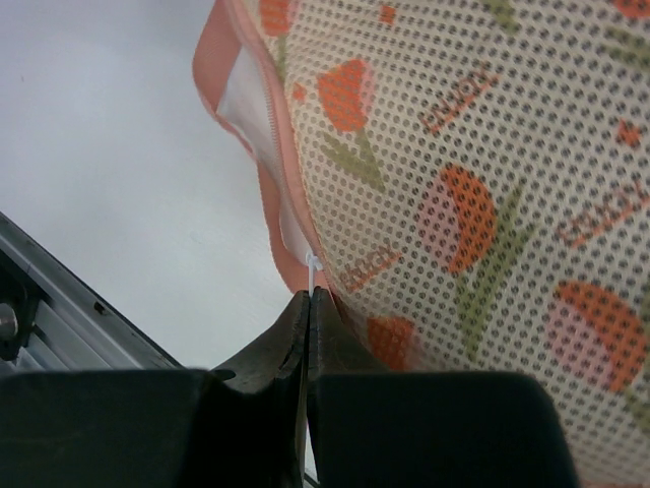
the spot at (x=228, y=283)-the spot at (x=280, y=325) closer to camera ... the spot at (x=280, y=325)
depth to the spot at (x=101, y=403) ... 0.032 m
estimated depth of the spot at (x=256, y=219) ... 0.211 m
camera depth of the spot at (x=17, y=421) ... 0.032 m
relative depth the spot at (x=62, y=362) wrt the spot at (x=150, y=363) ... 0.042 m
